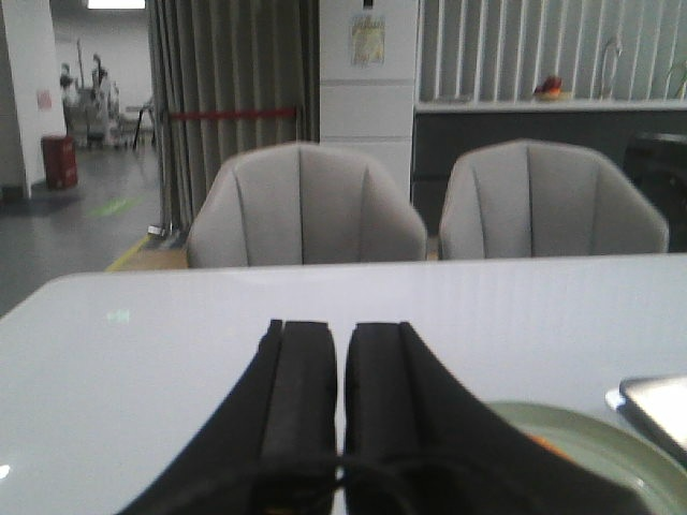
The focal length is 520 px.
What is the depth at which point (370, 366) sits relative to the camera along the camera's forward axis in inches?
3.95

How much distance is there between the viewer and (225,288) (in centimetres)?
80.3

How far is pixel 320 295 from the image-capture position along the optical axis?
0.775 metres

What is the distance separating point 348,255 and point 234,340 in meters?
0.546

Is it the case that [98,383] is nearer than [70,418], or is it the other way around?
[70,418]

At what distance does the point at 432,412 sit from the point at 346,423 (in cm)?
1.8

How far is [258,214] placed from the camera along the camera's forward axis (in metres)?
1.123

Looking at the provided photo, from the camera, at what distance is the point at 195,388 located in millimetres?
529

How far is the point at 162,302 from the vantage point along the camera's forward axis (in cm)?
75.0

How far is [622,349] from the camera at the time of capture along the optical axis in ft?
1.950

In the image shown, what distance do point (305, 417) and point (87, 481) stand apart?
0.404m

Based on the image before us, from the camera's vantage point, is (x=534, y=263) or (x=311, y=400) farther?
(x=534, y=263)

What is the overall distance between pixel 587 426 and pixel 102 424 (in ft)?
1.352

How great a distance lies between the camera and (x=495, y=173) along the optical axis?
1207 mm

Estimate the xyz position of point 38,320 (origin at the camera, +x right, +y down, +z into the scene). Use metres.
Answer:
(-0.399, 0.113, 0.692)

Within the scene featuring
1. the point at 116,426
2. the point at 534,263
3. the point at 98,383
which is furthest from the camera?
the point at 534,263

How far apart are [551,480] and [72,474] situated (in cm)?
44.5

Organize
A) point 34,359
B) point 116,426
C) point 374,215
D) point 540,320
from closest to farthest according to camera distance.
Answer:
point 116,426 < point 34,359 < point 540,320 < point 374,215

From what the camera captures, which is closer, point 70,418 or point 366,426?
point 366,426

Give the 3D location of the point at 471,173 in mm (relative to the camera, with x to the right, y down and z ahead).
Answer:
(289, -137, 1196)

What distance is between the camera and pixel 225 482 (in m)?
0.067

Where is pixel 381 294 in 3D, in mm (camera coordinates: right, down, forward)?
(55, 89, 772)
